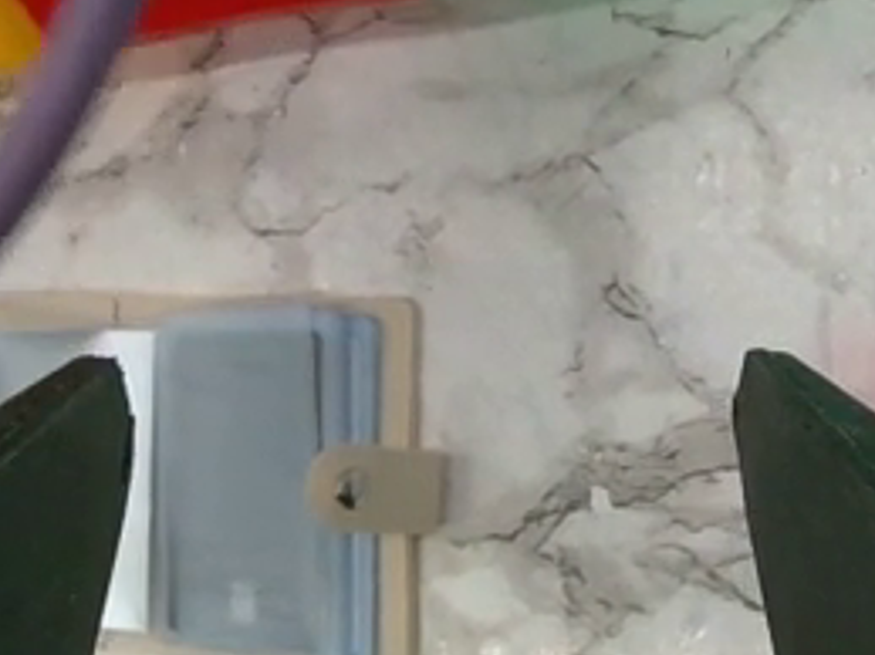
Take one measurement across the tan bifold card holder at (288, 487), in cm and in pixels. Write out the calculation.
True size ≈ 9.8 cm
Opposite edges: (201, 302), (201, 649)
Size in the image = 649 - 302 = 347 px
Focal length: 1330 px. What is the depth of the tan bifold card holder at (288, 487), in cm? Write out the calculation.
Depth = focal length · true size / size in the image = 1330 · 9.8 / 347 = 37.6 cm
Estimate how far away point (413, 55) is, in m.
0.369
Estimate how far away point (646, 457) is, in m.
0.330
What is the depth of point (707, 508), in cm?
32.2
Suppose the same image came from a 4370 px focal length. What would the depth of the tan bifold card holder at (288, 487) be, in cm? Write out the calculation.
Depth = focal length · true size / size in the image = 4370 · 9.8 / 347 = 123.4 cm
